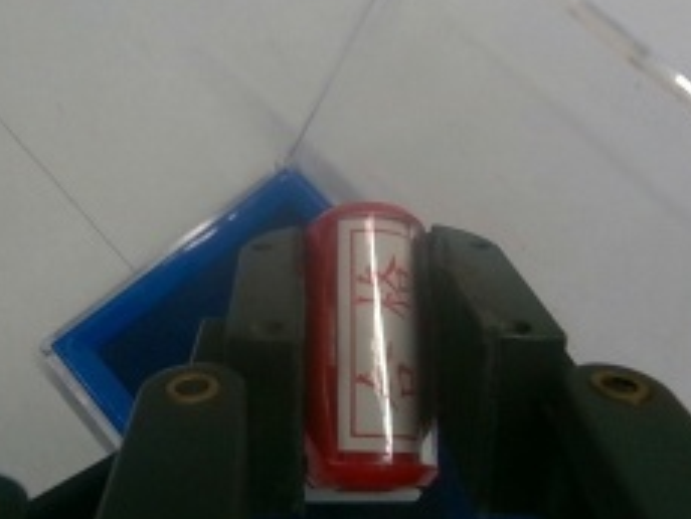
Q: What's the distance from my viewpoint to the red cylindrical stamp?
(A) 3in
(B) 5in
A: (A)
